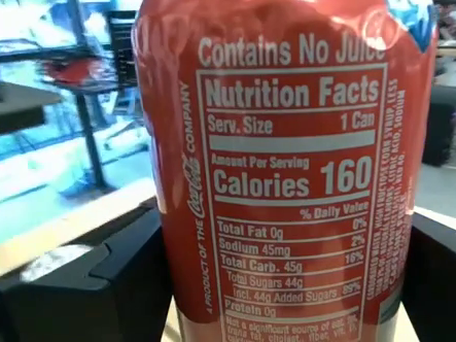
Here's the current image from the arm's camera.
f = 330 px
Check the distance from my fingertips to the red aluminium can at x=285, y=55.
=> 6.7 cm
